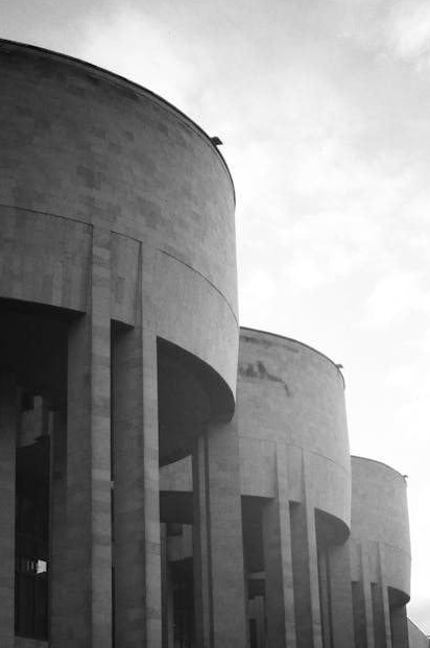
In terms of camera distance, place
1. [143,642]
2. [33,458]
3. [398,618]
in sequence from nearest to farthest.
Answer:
1. [143,642]
2. [33,458]
3. [398,618]

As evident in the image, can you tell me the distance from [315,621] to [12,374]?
16901 mm

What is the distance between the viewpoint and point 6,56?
25260 millimetres

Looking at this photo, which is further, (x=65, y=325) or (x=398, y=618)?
(x=398, y=618)

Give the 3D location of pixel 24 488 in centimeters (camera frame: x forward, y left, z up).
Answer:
(3817, 643, -556)

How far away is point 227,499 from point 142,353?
828cm

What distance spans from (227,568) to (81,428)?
953 centimetres

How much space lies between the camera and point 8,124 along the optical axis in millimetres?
24696

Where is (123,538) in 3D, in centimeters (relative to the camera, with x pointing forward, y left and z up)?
(2387, 193, -454)

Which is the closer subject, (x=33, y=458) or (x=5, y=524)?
(x=5, y=524)

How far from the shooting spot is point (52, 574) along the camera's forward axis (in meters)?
30.2

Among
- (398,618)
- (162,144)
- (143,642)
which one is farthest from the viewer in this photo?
(398,618)

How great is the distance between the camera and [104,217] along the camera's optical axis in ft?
82.4

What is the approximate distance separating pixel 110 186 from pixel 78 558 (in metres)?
8.32

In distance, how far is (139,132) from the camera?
87.3 ft

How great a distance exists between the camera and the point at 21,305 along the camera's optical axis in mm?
23677

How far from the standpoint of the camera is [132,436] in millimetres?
24452

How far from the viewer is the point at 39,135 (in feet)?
81.8

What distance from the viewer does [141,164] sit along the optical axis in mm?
26367

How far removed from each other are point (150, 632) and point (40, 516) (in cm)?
1695

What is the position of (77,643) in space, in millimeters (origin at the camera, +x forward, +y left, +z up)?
(22048, 2681, -6240)

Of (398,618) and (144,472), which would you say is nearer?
(144,472)

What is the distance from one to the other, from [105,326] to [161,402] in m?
6.33
